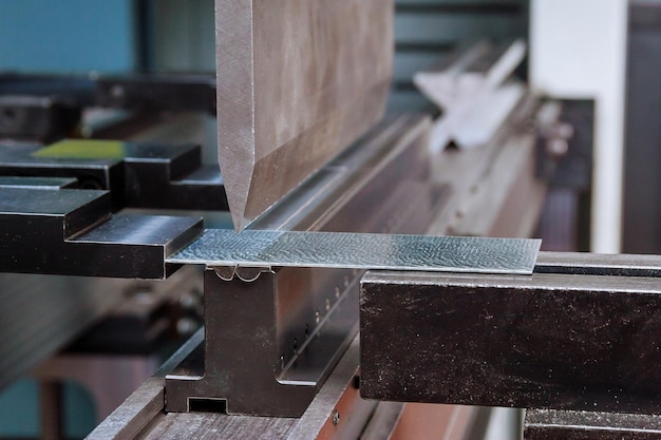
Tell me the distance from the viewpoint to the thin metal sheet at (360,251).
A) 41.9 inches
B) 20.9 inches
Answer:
A
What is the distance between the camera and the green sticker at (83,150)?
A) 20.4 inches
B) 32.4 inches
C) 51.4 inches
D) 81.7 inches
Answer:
C
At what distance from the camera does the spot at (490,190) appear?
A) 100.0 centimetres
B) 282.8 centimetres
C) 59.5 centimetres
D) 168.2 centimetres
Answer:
D
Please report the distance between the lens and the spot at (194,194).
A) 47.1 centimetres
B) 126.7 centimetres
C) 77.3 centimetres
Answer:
B
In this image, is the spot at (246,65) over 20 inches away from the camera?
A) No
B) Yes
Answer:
B
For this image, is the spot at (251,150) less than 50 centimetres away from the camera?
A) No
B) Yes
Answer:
A
